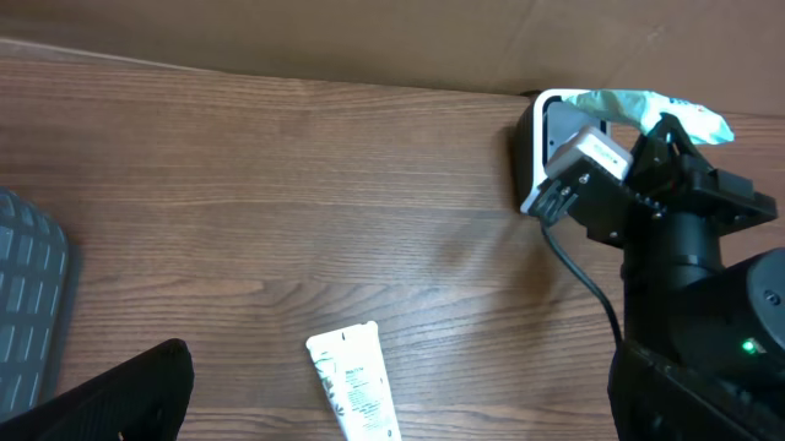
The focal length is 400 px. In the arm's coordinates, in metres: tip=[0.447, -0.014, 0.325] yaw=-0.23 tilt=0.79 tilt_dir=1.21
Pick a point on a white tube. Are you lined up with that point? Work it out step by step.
White tube: at (345, 349)
Where the gripper would land if lowered vertically: (353, 357)
Offset right in the picture ≈ -0.008 m
Offset up in the picture ≈ 0.007 m
Picture right, in the arm's axes = (cos(yaw), sin(yaw)) = (cos(-0.23), sin(-0.23)) = (0.974, -0.228)
Picture up, in the arm's axes = (-sin(yaw), cos(yaw)) = (0.228, 0.974)
Move = offset right * picture right + offset up * picture up = -0.008 * (0.974, -0.228) + 0.007 * (0.228, 0.974) = (-0.006, 0.009) m
Target = tip + move = (0.447, -0.014) + (-0.006, 0.009) = (0.441, -0.005) m
Distance to move = sqrt((-0.006)^2 + 0.009^2) = 0.011 m
Lined up (within 0.02 m)? 0.011 < 0.02, so yes
